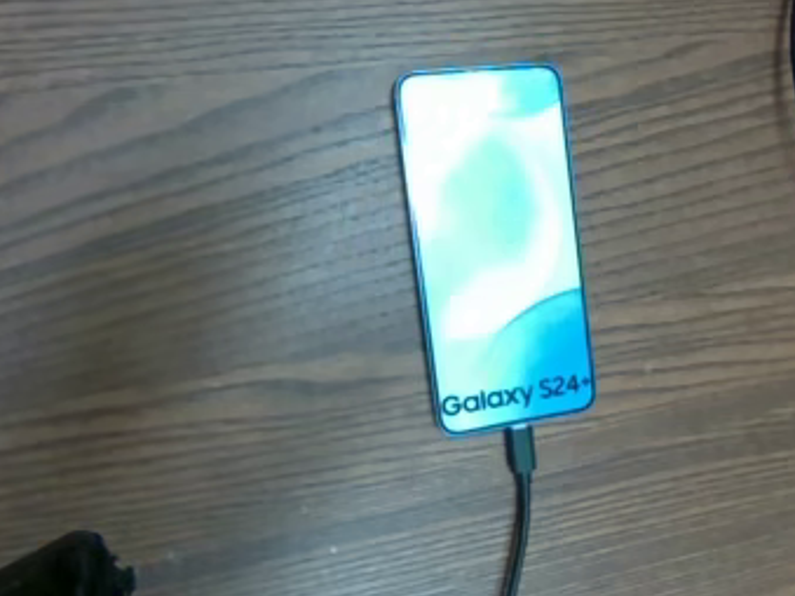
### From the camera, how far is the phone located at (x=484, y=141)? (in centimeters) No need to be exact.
About 33 cm from the camera.

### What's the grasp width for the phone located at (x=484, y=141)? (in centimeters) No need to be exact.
Around 7 cm, I'd say.

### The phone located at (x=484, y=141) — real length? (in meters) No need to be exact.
Maybe 0.16 m.

